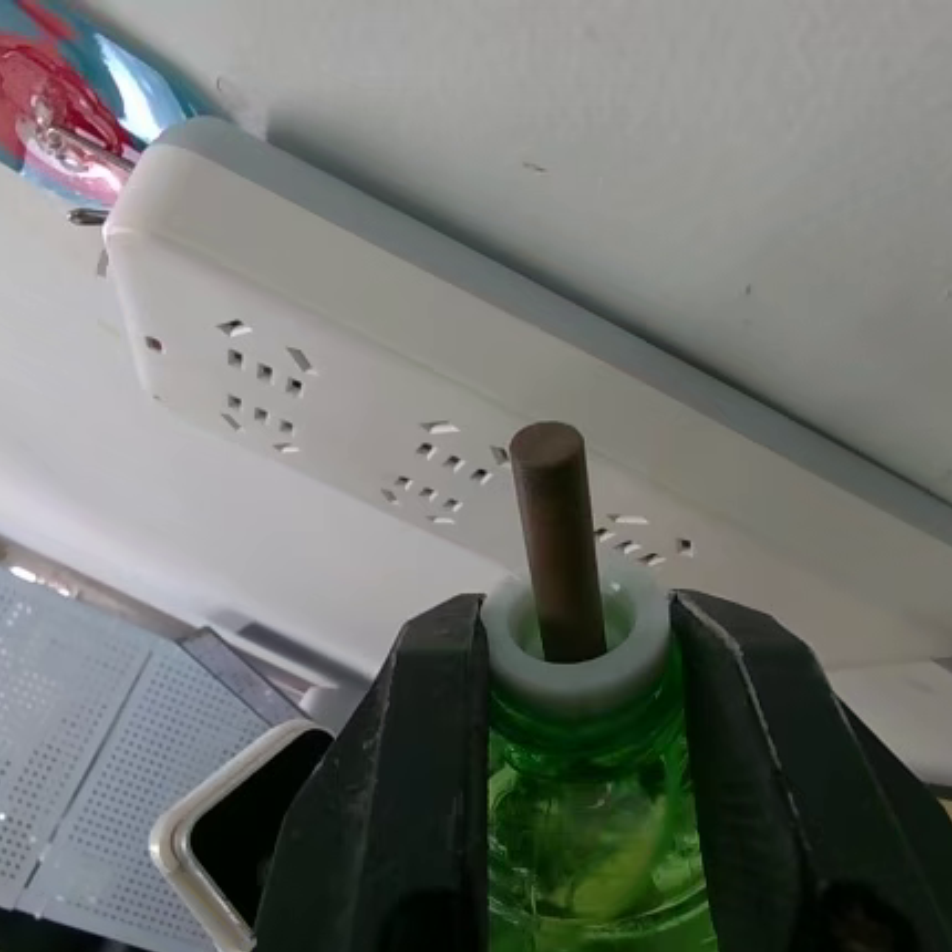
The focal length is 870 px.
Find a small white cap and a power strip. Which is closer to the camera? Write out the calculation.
Small white cap: at (590, 687), depth ≈ 8.9 cm
Power strip: at (306, 322), depth ≈ 14.3 cm
Compare the depths: 8.9 < 14.3
Closer: small white cap
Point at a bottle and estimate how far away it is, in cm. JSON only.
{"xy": [601, 919], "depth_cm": 10.0}
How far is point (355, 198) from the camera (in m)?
0.145
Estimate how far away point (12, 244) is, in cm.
23.6
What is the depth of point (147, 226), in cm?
13.4
